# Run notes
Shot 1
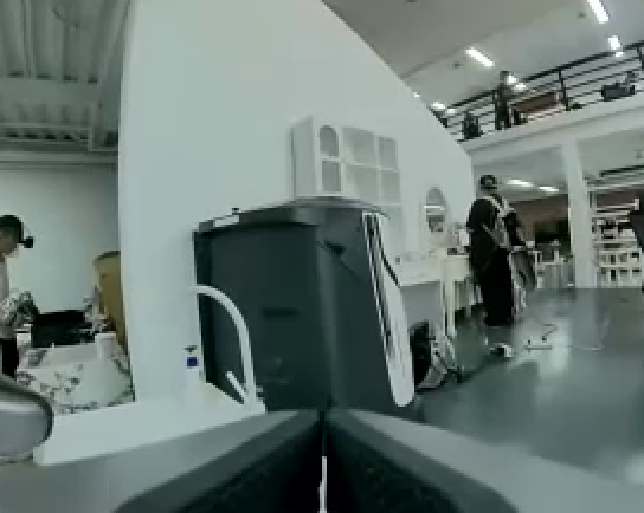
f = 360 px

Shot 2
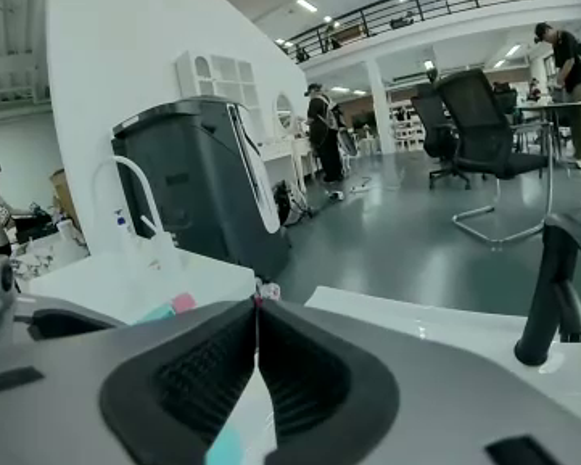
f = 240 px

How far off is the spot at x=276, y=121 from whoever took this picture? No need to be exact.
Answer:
3.1 m
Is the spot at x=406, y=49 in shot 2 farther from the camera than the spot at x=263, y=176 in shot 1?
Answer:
yes
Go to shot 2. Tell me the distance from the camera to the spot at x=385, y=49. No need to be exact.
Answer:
4.1 m
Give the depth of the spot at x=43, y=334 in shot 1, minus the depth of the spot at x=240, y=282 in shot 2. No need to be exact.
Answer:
1.3 m
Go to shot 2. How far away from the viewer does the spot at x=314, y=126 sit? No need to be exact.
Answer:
3.2 m
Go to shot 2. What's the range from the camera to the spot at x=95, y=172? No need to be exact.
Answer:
0.5 m
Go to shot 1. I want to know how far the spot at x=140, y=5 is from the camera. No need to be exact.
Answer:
1.1 m
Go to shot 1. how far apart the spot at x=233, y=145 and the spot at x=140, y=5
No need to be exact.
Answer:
1.1 m
